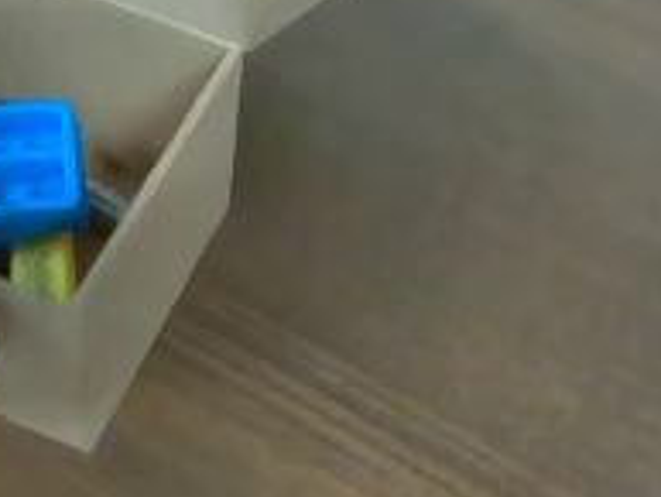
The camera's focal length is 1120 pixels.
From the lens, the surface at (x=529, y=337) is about 48.3cm away.
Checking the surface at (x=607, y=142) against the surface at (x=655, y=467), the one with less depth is the surface at (x=655, y=467).
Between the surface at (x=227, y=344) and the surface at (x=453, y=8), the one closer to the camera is the surface at (x=227, y=344).
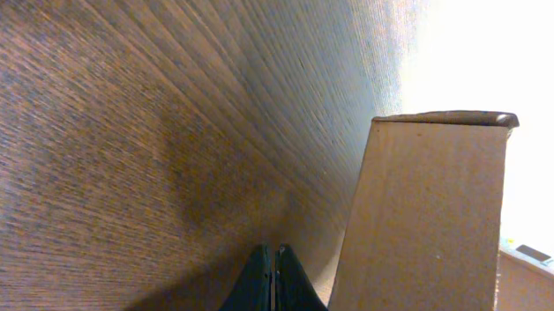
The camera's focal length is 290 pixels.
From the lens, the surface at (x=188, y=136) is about 12.3cm away.
